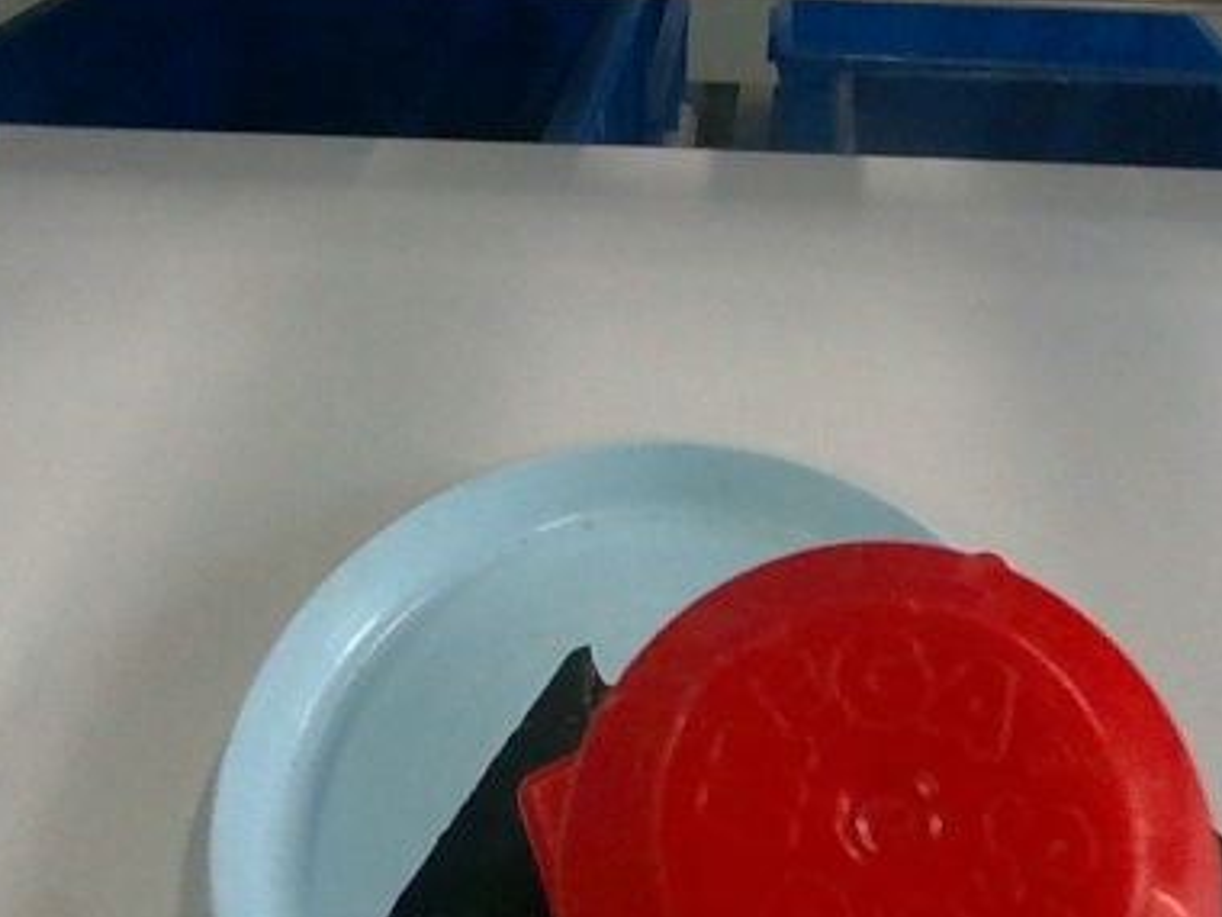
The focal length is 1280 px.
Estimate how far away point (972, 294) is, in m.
0.424
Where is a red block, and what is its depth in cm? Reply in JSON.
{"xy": [895, 860], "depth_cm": 6.1}
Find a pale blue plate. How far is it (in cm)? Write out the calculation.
Position in the image: (422, 699)
Edge pixels: (206, 884), (760, 455)
Apparent span = √((760 - 206)² + (884 - 455)²) = 701 px
True span ≈ 16.6 cm
Depth = focal length × true span / apparent span = 1280 × 16.6 / 701 = 30.3 cm
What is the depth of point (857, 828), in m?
0.062
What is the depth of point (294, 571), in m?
0.333
